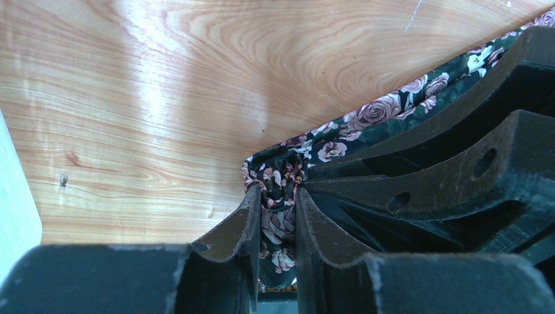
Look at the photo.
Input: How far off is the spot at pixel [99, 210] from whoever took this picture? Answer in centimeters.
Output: 16.4
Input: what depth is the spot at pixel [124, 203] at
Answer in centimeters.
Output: 16.7
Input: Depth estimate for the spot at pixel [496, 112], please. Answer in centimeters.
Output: 8.3
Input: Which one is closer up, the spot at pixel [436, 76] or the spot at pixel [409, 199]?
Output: spot at pixel [409, 199]
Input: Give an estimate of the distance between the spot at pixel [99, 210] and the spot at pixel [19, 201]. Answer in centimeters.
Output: 3.9
